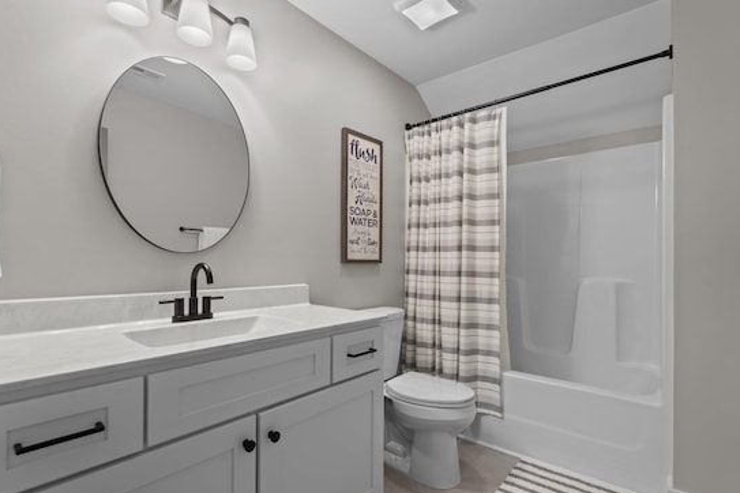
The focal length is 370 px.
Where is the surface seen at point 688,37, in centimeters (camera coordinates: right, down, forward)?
(132, -86, 153)

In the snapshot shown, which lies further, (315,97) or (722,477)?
(315,97)

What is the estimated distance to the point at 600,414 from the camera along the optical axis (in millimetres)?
1753

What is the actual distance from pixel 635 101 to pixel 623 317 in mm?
1353

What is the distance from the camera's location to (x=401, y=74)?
260 centimetres

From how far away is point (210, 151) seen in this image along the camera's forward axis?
1.57 m

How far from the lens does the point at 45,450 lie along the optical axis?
27.0 inches

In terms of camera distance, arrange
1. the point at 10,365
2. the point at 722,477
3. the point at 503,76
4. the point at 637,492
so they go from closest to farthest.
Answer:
the point at 10,365 < the point at 722,477 < the point at 637,492 < the point at 503,76

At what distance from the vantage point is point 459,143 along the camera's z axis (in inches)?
90.2

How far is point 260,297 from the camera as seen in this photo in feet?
5.49

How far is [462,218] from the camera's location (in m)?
2.23

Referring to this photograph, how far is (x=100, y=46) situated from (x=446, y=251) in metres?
1.87

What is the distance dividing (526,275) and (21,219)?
2764 mm

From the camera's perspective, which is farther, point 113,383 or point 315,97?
point 315,97

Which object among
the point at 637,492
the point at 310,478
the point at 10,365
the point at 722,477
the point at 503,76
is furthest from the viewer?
the point at 503,76

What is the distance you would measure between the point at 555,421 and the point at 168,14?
257 centimetres

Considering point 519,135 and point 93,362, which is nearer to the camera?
point 93,362

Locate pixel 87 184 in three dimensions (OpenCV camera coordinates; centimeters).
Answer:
(-96, -21, 126)

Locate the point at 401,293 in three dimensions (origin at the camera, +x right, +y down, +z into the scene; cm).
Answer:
(22, 34, 257)

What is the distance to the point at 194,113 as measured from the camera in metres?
1.53

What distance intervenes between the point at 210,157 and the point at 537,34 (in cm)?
193

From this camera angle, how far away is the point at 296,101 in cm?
192

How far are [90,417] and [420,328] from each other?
1.87 metres
